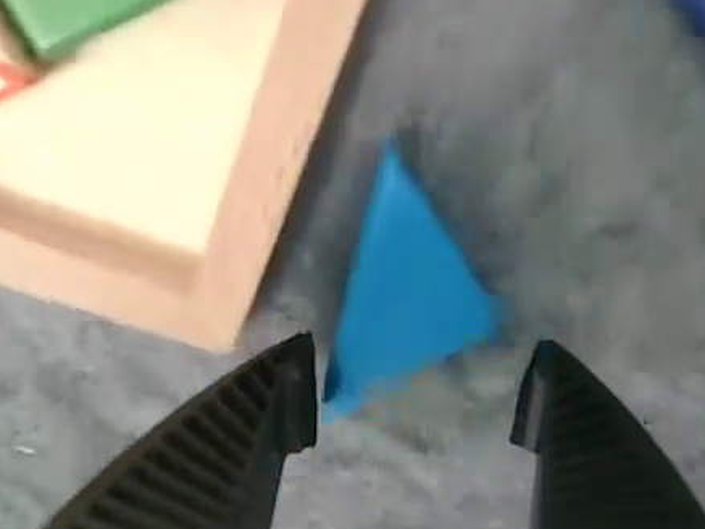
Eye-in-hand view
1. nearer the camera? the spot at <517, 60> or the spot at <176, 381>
spot at <517, 60>
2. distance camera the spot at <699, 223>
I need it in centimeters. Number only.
11.5
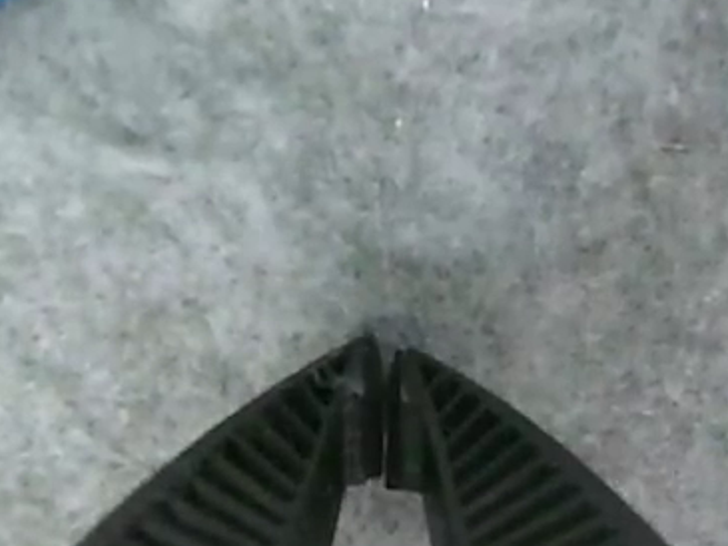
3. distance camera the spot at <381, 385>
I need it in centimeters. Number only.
12.1
